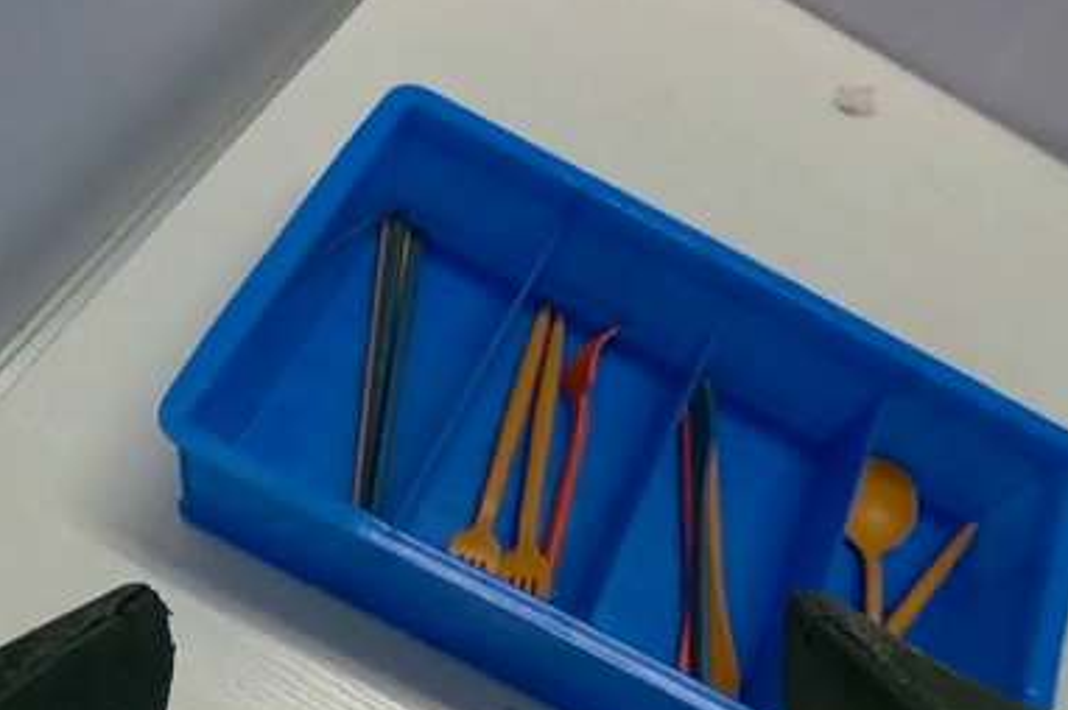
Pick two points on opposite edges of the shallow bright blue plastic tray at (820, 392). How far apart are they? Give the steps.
Actual size: about 34.7 cm
Opposite edges: (252, 275), (1052, 694)
Size in the image = sqrt((1052 - 252)^2 + (694 - 275)^2) = 903 px
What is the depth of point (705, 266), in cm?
47.3
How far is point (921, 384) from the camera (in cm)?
47.9
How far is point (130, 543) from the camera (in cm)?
44.4
